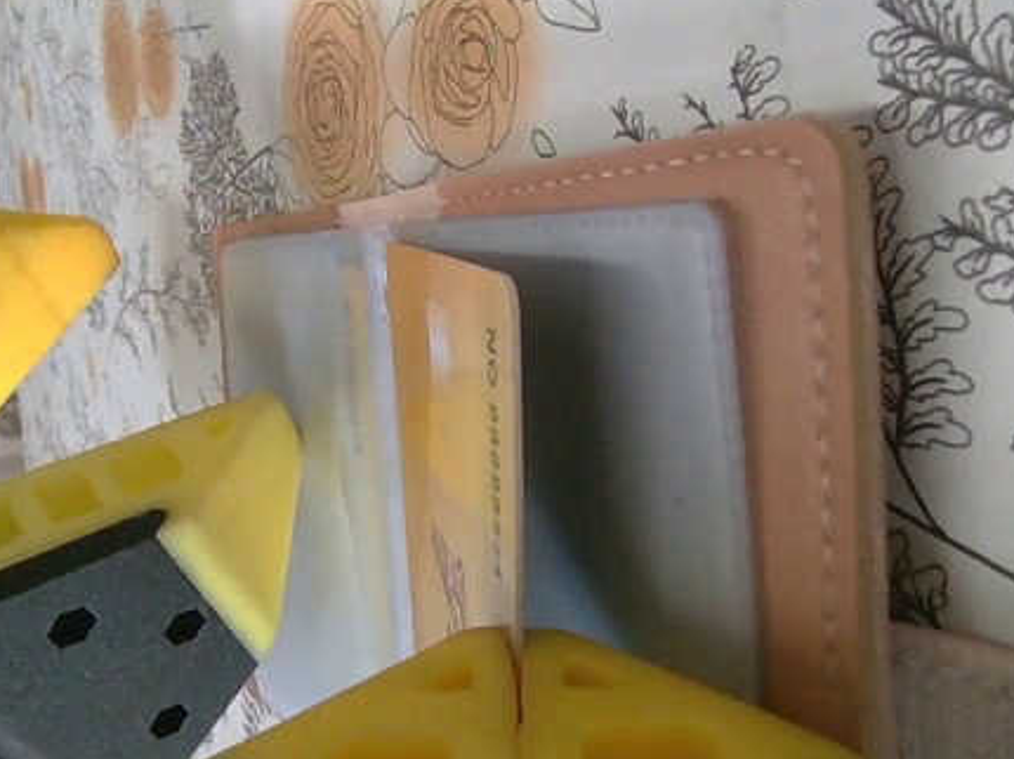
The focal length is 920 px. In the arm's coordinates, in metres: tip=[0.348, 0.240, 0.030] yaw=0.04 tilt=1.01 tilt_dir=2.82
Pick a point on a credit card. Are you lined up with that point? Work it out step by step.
Credit card: at (453, 446)
Where the gripper would land, going straight down: (604, 646)
Gap right in the image ≈ -0.017 m
Gap up in the image ≈ 0.020 m
Image right, in the arm's axes = (cos(yaw), sin(yaw)) = (cos(0.04), sin(0.04)) = (0.999, 0.040)
Image up, in the arm's axes = (-sin(yaw), cos(yaw)) = (-0.040, 0.999)
Move = gap right × image right + gap up × image up = -0.017 × (0.999, 0.040) + 0.020 × (-0.040, 0.999) = (-0.018, 0.019) m
New position = tip + move = (0.348, 0.240) + (-0.018, 0.019) = (0.330, 0.259) m
Length of the move = √((-0.018)² + 0.019²) = 0.026 m
Lined up (within 0.02 m)? 0.026 ≥ 0.02, so no
